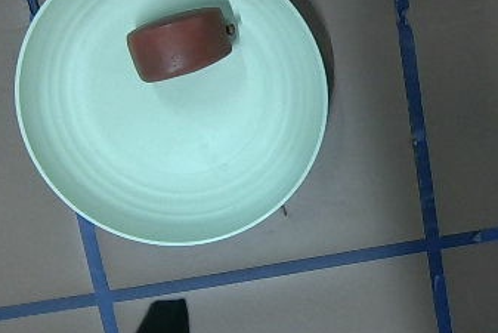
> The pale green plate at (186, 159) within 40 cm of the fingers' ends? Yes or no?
yes
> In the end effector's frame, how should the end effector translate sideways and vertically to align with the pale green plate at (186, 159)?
12.0 cm to the left, then 3.8 cm down
